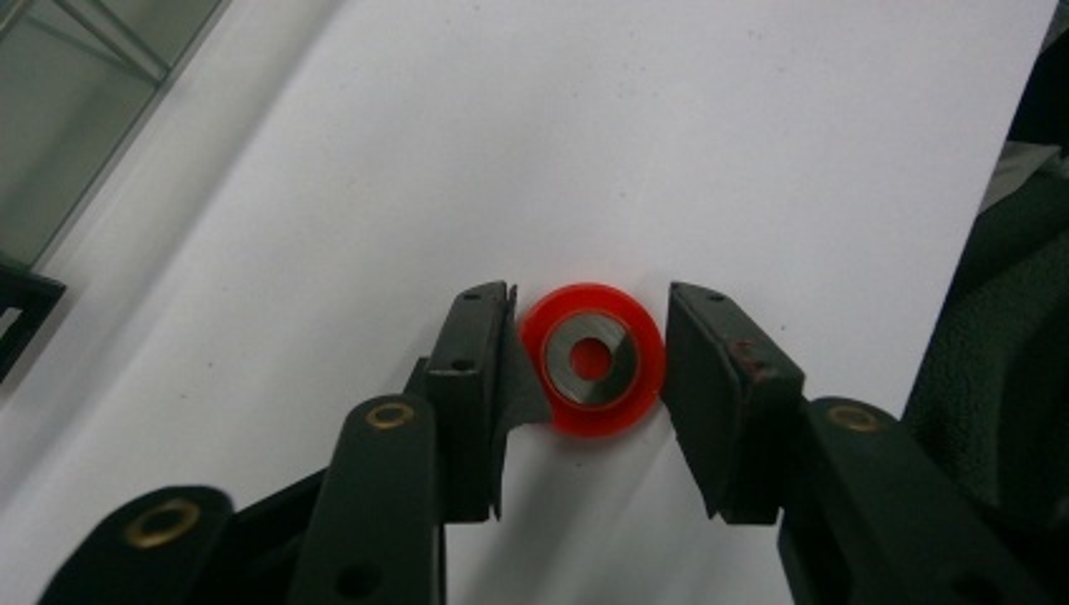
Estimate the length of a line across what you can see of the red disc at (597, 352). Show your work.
Actual size ≈ 2.9 cm
Endpoints: (572, 287), (626, 428)
Size in pixels = sqrt((626 - 572)^2 + (428 - 287)^2) = 151 px
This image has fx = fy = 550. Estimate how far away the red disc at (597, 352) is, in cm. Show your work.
Distance = focal length * actual size / size in pixels = 550 * 2.9 / 151 = 10.6 cm
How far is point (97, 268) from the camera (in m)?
0.111
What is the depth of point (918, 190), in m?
0.120
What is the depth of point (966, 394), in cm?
17.1
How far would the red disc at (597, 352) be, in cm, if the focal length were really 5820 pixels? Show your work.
Distance = focal length * actual size / size in pixels = 5820 * 2.9 / 151 = 111.8 cm
